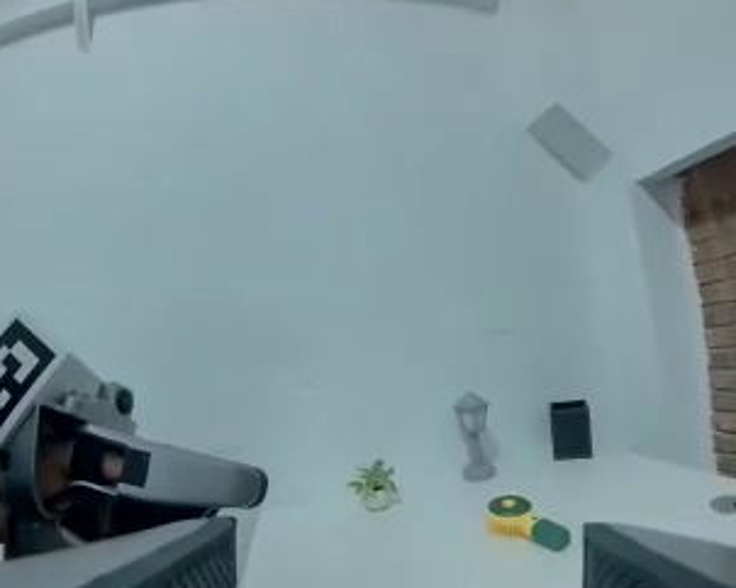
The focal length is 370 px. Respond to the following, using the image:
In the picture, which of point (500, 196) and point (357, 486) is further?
point (500, 196)

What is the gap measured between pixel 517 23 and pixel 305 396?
122.8cm

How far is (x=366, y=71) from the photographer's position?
920 millimetres

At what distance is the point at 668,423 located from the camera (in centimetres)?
72.4

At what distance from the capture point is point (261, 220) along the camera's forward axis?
81.0cm

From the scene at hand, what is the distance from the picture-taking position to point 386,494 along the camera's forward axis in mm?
631

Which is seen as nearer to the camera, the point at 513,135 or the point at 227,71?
the point at 227,71

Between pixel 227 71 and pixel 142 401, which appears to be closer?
pixel 142 401

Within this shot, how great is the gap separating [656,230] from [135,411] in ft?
4.380

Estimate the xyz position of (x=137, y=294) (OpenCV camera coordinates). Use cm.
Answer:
(-50.0, -0.8, 74.2)

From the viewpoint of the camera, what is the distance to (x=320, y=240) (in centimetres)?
82.4

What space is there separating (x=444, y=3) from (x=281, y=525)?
148.5 cm

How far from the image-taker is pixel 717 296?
0.718 meters

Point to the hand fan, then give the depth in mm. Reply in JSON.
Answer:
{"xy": [515, 520], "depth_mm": 446}

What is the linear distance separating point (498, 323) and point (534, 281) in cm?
15.9

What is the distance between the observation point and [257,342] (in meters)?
0.765

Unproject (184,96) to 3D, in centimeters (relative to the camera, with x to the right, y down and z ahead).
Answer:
(-45.9, -49.3, 83.0)

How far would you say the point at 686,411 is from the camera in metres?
0.731
